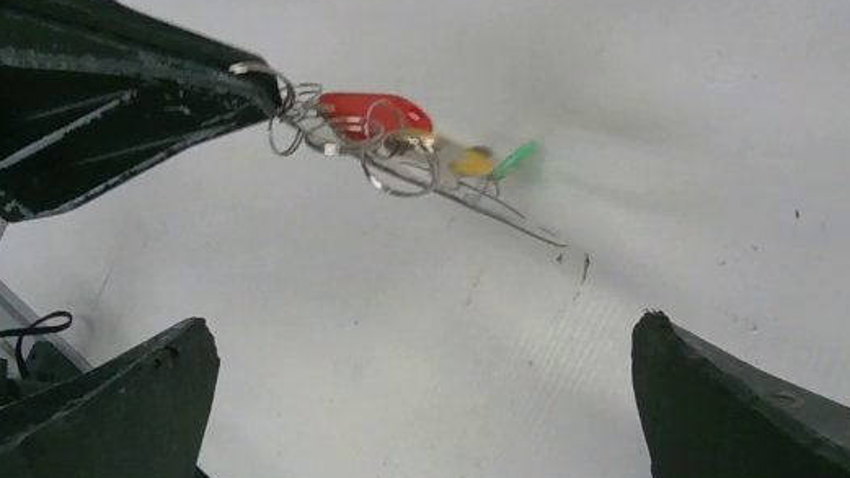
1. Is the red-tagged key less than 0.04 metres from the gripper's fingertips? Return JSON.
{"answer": false}
